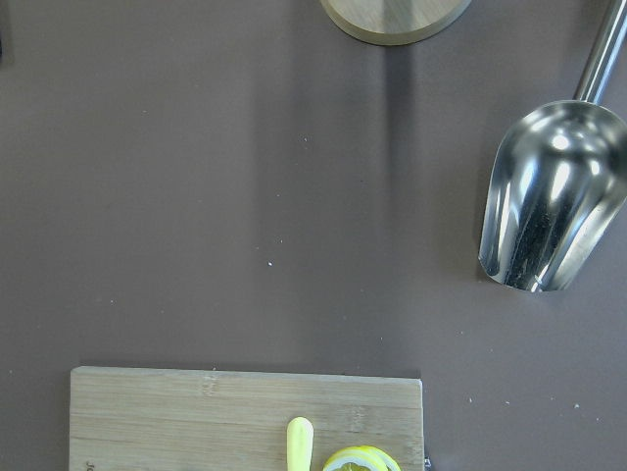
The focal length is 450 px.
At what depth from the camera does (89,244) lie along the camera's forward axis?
1.492ft

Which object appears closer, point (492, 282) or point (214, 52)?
point (492, 282)

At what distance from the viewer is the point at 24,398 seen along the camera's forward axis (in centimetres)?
45.8

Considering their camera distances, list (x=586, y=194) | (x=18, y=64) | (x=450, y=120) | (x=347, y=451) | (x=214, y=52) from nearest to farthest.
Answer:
(x=586, y=194), (x=347, y=451), (x=450, y=120), (x=214, y=52), (x=18, y=64)

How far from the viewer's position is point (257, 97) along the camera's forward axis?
43.0 centimetres

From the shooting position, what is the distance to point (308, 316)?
1.329 ft

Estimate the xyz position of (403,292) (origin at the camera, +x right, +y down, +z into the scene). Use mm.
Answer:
(76, 51, 390)

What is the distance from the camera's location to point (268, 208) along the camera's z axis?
419mm

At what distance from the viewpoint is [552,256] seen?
13.73 inches

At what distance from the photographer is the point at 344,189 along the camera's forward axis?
40.7 cm

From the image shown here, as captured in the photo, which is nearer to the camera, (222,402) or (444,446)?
(444,446)

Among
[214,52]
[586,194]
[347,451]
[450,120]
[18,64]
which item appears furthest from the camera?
[18,64]

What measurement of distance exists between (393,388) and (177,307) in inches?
8.31

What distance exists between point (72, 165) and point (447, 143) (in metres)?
0.371

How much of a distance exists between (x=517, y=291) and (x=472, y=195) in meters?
0.087

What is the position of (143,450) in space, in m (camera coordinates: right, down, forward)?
(-0.158, 0.200, 0.417)

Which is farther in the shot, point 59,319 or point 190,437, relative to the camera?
point 59,319

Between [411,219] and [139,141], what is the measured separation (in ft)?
0.908

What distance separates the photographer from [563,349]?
1.187 feet

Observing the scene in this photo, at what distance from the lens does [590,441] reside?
1.159 ft

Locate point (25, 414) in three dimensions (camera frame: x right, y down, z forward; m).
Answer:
(-0.293, 0.183, 0.457)

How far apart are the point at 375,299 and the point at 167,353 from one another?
204 millimetres

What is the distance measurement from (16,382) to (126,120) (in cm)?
29.0
